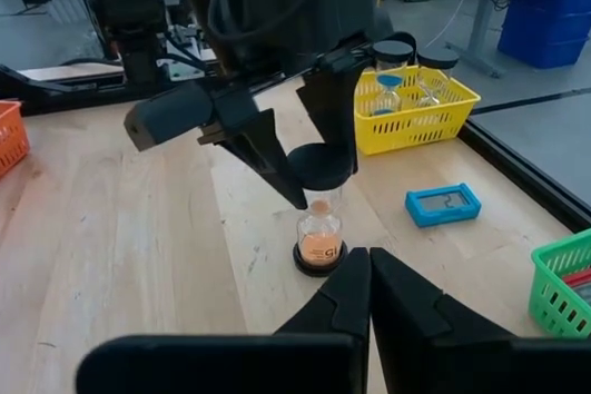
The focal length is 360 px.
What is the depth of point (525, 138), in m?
1.987
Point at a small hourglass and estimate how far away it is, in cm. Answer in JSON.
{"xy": [391, 51], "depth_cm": 40.0}
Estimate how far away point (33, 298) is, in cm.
27.7
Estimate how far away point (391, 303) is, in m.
0.078
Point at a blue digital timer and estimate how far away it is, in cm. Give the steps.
Location: (447, 204)
Edge pixels: (407, 210), (477, 200)
Size in the image = √((477 − 407)² + (210 − 200)²) = 71 px
True size ≈ 6.7 cm
Distance from the camera = focal length × true size ÷ size in the image = 360 × 6.7 ÷ 71 = 34.0 cm
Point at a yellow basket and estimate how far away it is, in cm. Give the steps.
Location: (411, 127)
Edge pixels: (411, 66), (421, 143)
Size in the image = √((421 − 411)² + (143 − 66)²) = 78 px
True size ≈ 9.2 cm
Distance from the camera = focal length × true size ÷ size in the image = 360 × 9.2 ÷ 78 = 42.5 cm
